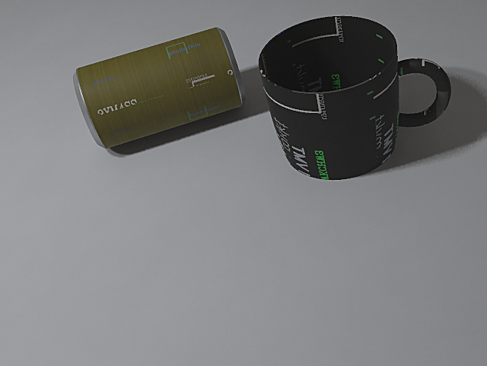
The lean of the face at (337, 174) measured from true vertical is 8 degrees.
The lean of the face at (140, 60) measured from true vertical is 80 degrees.
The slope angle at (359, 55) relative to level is 88 degrees.
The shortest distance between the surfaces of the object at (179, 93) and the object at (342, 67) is 4 cm.
